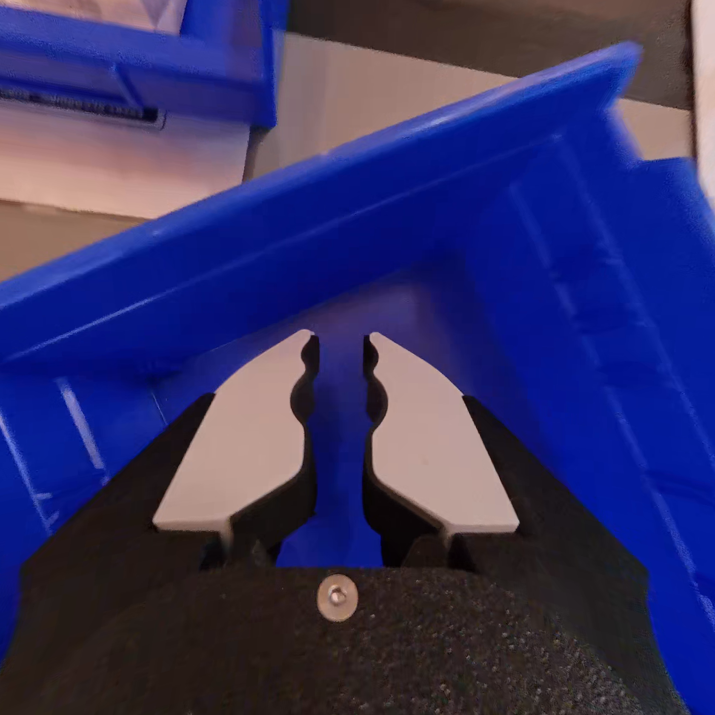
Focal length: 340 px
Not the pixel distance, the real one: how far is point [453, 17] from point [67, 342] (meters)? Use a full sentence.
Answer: The straight-line distance between point [453, 17] and point [67, 342] is 0.265 meters.
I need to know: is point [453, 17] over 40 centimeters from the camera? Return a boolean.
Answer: False
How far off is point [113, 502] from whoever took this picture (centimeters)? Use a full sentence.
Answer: Point [113, 502] appears at a camera distance of 6.3 centimeters.
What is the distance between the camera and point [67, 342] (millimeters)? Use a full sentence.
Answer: From where the picture was taken, point [67, 342] is about 105 millimeters away.
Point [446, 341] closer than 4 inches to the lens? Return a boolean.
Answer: False
